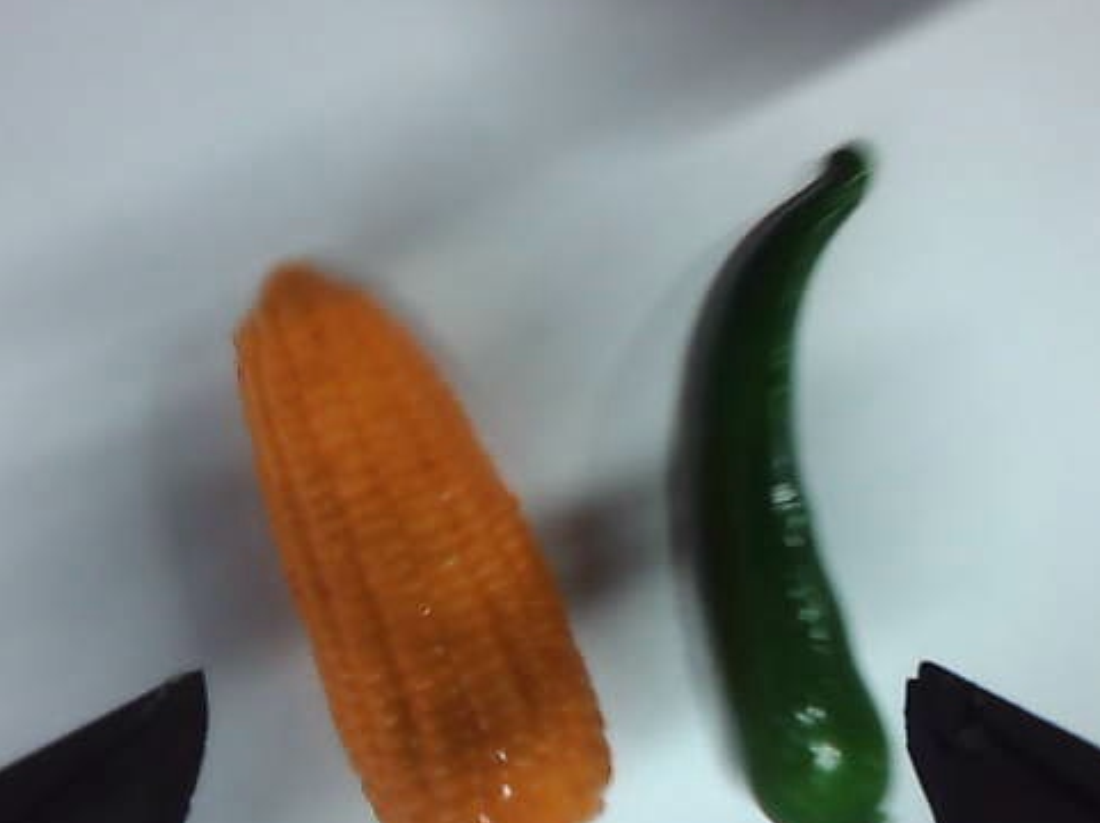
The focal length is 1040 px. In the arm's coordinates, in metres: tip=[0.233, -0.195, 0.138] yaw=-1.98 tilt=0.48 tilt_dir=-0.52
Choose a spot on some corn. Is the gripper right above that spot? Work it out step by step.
Corn: at (424, 584)
Spot straight below the gripper: (544, 677)
Error right in the picture ≈ -0.021 m
Error up in the picture ≈ 0.017 m
Picture right, in the arm's axes = (cos(yaw), sin(yaw)) = (cos(-1.98), sin(-1.98)) = (-0.398, -0.917)
Picture up, in the arm's axes = (-sin(yaw), cos(yaw)) = (0.917, -0.398)
Move = error right · picture right + error up · picture up = -0.021 · (-0.398, -0.917) + 0.017 · (0.917, -0.398) = (0.024, 0.012) m
Target = tip + move = (0.233, -0.195) + (0.024, 0.012) = (0.257, -0.183) m
Distance to move = √(0.024² + 0.012²) = 0.027 m
Lined up (within 0.02 m)? 0.027 ≥ 0.02, so no
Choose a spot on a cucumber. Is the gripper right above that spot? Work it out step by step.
Cucumber: at (776, 536)
Spot straight below the gripper: (544, 677)
Error right in the picture ≈ 0.051 m
Error up in the picture ≈ 0.028 m
Picture right, in the arm's axes = (cos(yaw), sin(yaw)) = (cos(-1.98), sin(-1.98)) = (-0.398, -0.917)
Picture up, in the arm's axes = (-sin(yaw), cos(yaw)) = (0.917, -0.398)
Move = error right · picture right + error up · picture up = 0.051 · (-0.398, -0.917) + 0.028 · (0.917, -0.398) = (0.005, -0.058) m
Target = tip + move = (0.233, -0.195) + (0.005, -0.058) = (0.238, -0.253) m
Distance to move = √(0.005² + (-0.058)²) = 0.058 m
Lined up (within 0.02 m)? 0.058 ≥ 0.02, so no
